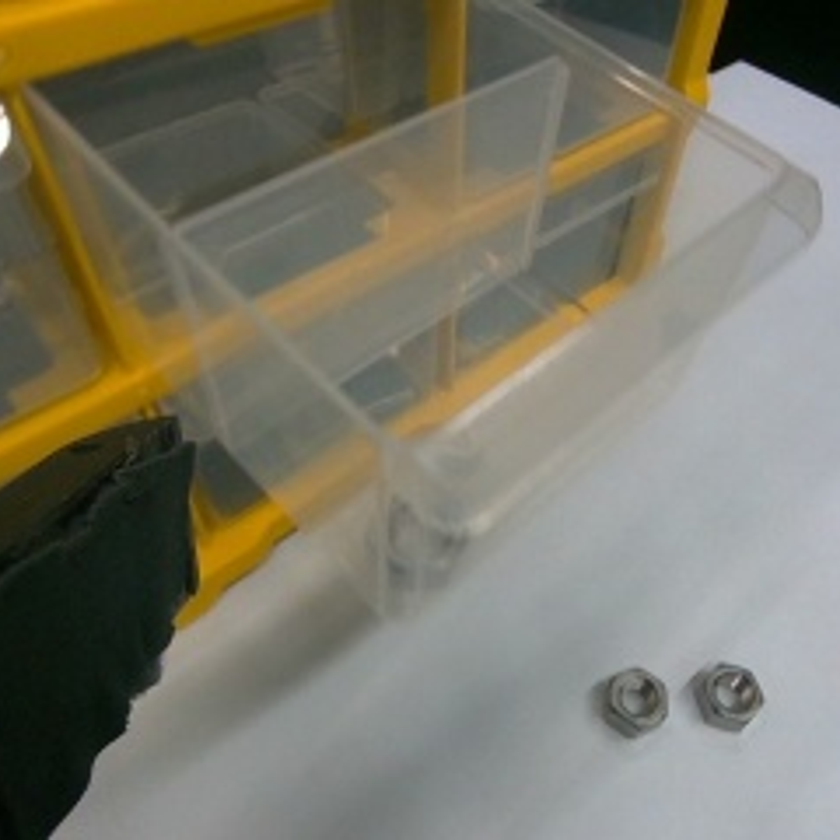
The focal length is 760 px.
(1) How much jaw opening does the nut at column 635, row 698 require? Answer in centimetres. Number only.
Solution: 2.3
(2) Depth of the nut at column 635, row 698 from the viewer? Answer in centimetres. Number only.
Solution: 27.8
